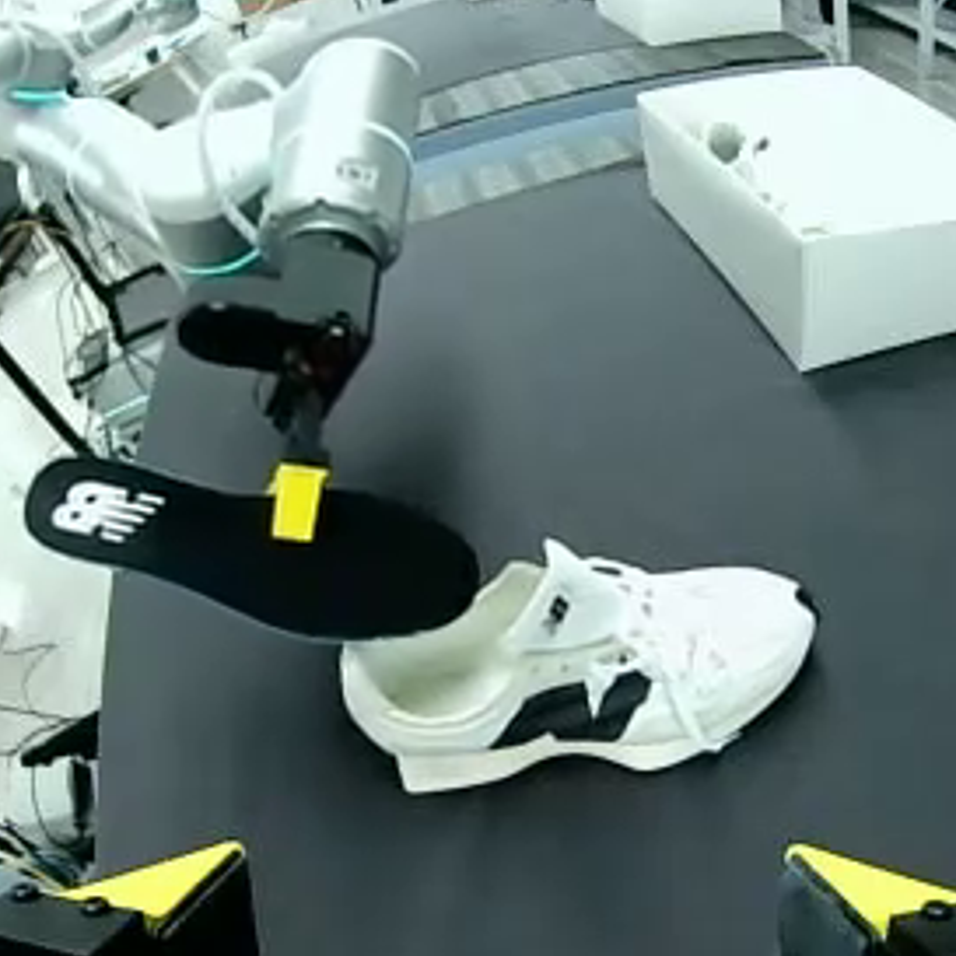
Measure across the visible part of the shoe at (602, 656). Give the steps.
True span: about 27.6 cm
Endpoints: (345, 683), (809, 635)
Span in pixels = sqrt((809 - 345)^2 + (683 - 635)^2) = 466 px
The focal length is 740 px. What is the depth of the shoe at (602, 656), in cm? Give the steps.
Depth = focal length * true span / span in pixels = 740 * 27.6 / 466 = 43.8 cm
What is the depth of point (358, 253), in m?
0.410
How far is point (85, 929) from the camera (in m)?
0.069
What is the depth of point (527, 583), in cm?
41.6
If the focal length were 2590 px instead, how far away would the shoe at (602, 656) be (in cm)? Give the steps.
Depth = focal length * true span / span in pixels = 2590 * 27.6 / 466 = 153.4 cm
